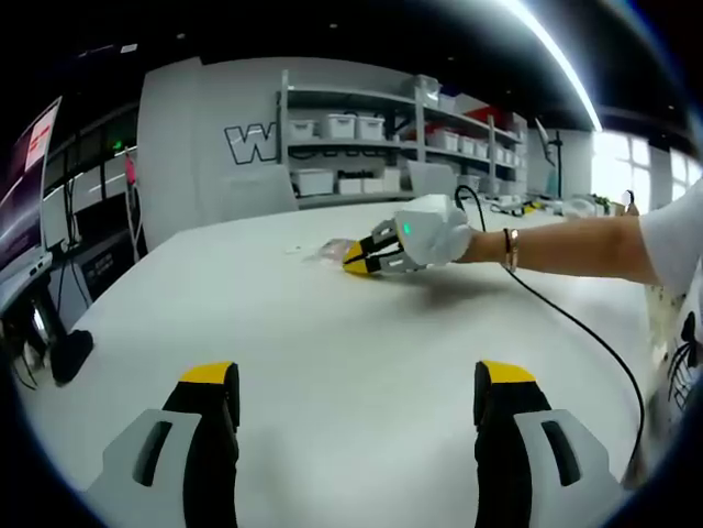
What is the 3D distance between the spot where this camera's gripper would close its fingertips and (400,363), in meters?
0.086

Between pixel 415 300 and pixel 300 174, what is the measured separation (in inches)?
110.81

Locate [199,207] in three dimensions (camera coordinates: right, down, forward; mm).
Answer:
(-2106, -758, 2549)

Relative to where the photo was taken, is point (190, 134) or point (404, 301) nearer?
point (404, 301)

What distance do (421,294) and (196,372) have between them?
0.913 ft

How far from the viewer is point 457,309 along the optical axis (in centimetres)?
26.4

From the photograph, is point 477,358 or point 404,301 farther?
point 404,301

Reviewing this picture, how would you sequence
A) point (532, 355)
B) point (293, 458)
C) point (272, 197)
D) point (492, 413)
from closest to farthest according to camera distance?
point (492, 413)
point (293, 458)
point (532, 355)
point (272, 197)

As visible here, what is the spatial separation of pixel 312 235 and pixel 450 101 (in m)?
3.552

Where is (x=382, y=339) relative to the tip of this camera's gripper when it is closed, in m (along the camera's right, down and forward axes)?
(0.029, 0.024, 0.098)

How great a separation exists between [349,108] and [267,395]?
3.530m

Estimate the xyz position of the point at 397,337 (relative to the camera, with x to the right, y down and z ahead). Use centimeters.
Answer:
(4.1, 7.4, 22.4)

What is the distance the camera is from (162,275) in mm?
379

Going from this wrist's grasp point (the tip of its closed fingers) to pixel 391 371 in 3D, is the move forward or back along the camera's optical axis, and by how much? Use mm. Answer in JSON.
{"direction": "forward", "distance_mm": 58}

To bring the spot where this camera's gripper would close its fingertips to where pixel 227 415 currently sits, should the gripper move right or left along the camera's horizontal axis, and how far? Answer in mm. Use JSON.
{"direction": "left", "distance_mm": 48}

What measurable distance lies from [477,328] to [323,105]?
331.3 cm

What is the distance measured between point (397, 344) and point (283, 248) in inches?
15.20

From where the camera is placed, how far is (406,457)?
106 millimetres

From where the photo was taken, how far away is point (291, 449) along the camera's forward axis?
0.112m

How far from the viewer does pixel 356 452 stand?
0.366 ft

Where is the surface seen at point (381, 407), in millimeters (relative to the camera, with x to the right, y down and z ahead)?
(19, 105, 146)

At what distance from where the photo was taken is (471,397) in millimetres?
144

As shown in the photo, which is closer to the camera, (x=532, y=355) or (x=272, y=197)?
(x=532, y=355)

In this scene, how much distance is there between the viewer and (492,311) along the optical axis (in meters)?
0.251

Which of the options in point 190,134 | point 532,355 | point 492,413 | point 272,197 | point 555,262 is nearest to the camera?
point 492,413

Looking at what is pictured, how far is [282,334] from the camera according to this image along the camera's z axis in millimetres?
230

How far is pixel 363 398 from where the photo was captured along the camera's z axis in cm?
15.5
